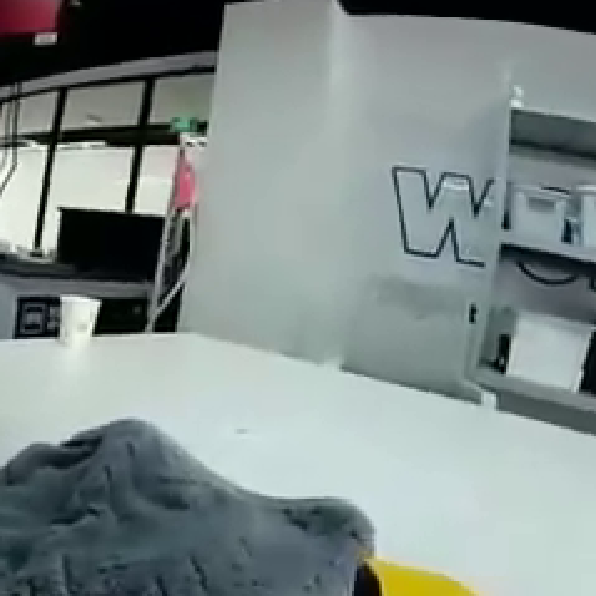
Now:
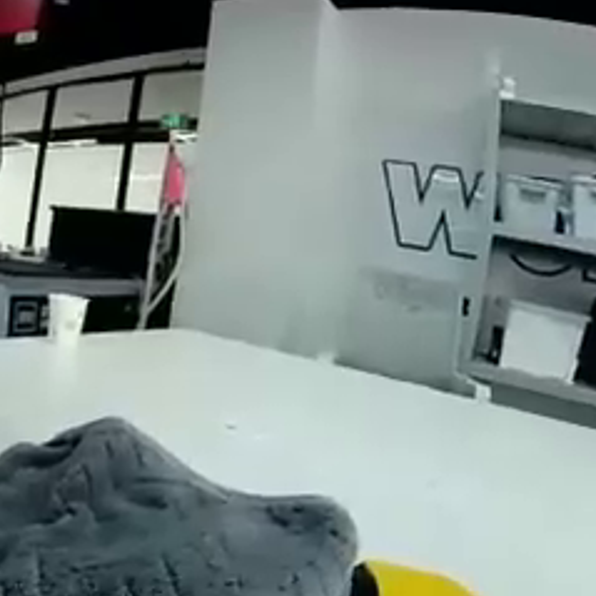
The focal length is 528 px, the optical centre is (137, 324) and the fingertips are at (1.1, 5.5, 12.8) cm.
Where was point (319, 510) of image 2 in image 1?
[338, 512]
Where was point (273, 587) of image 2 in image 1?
[298, 586]
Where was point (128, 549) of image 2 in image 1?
[153, 549]
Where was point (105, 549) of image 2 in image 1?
[130, 549]
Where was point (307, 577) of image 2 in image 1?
[330, 577]
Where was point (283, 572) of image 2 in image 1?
[306, 572]
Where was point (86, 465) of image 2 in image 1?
[107, 465]
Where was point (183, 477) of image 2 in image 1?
[203, 478]
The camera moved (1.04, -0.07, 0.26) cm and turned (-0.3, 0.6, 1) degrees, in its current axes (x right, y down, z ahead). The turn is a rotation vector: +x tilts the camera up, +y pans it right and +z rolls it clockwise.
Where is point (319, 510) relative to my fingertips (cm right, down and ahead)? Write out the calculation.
Match in image 1: (338, 512)
Lens distortion: too large to triangulate
Estimated depth ≈ 24.6 cm
Right of the camera ≈ 9.3 cm
Down from the camera ≈ 9.5 cm
Offset = (right, down, depth) - fingertips = (9.3, 9.5, 24.6) - (1.1, 5.5, 12.8) = (8.2, 4.0, 11.8) cm
Between the fingers? no
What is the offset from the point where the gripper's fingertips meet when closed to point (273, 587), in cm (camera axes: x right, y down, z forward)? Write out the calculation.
Match in image 1: (298, 586)
Lens distortion: too large to triangulate
Estimated depth ≈ 17.9 cm
Right of the camera ≈ 5.2 cm
Down from the camera ≈ 10.1 cm
Offset = (right, down, depth) - fingertips = (5.2, 10.1, 17.9) - (1.1, 5.5, 12.8) = (4.1, 4.6, 5.1) cm
Between the fingers? no
